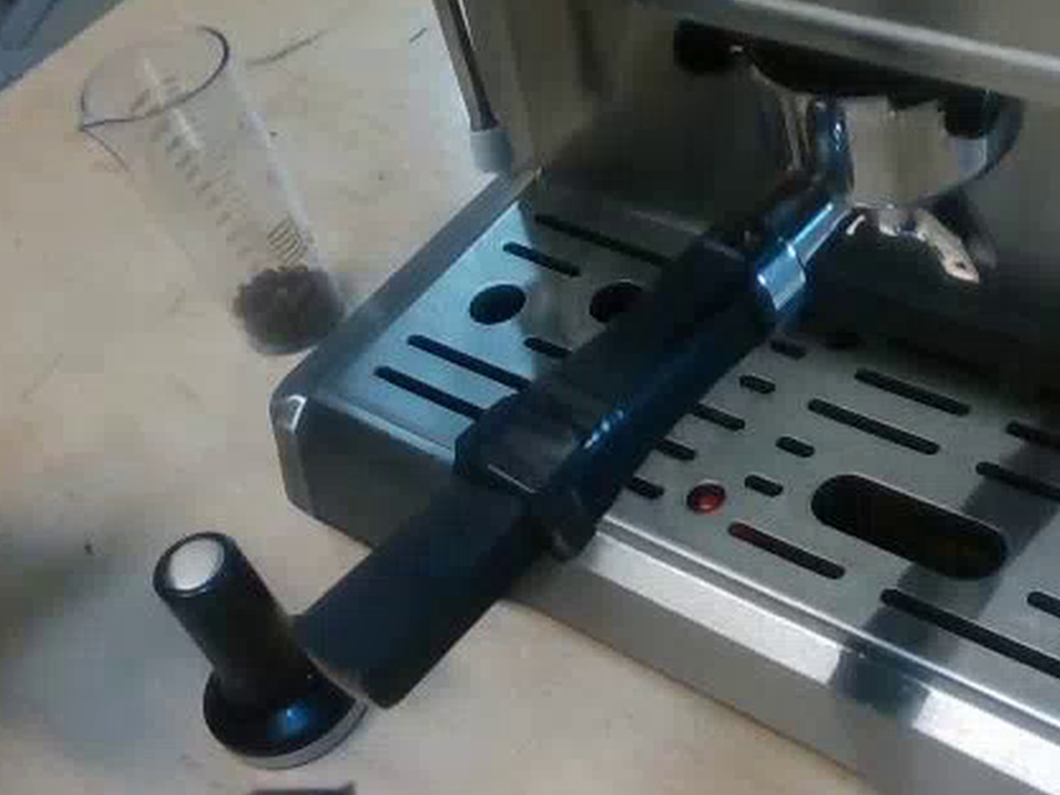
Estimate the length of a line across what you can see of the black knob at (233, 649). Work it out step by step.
Physical size ≈ 7.6 cm
Opposite edges: (160, 556), (317, 756)
Size in the image = sqrt((317 - 160)^2 + (756 - 556)^2) = 254 px
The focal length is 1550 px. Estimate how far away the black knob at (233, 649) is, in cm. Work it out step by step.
Distance = focal length * physical size / size in the image = 1550 * 7.6 / 254 = 46.4 cm
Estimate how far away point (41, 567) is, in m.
0.551
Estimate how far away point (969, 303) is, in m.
0.458
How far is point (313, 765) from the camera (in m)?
0.471
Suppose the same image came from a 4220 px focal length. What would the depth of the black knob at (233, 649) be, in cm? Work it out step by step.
Distance = focal length * physical size / size in the image = 4220 * 7.6 / 254 = 126.3 cm
